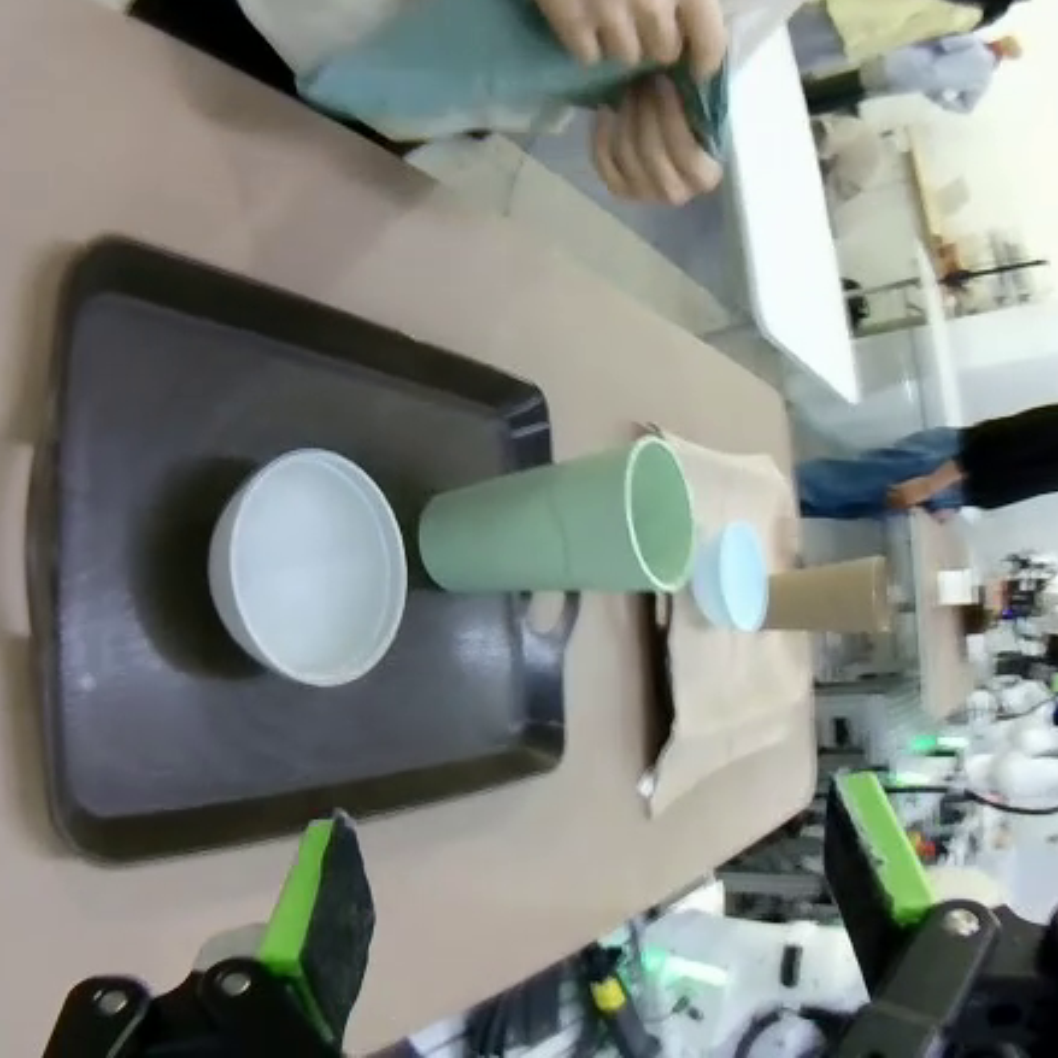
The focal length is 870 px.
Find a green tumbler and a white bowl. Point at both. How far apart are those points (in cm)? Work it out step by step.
Green tumbler: at (601, 521), depth ≈ 48.8 cm
White bowl: at (304, 569), depth ≈ 46.8 cm
Gap in the image plane ≈ 16.6 cm
Depth gap = 48.8 − 46.8 = 2.0 cm
Total distance = √(gap in the image plane² + depth gap²) = √(16.6² + 2.0²) = 16.7 cm
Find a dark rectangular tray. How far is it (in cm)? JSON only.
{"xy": [194, 372], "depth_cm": 46.0}
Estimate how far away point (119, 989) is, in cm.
7.6
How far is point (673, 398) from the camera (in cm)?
108.9
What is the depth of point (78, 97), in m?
0.394
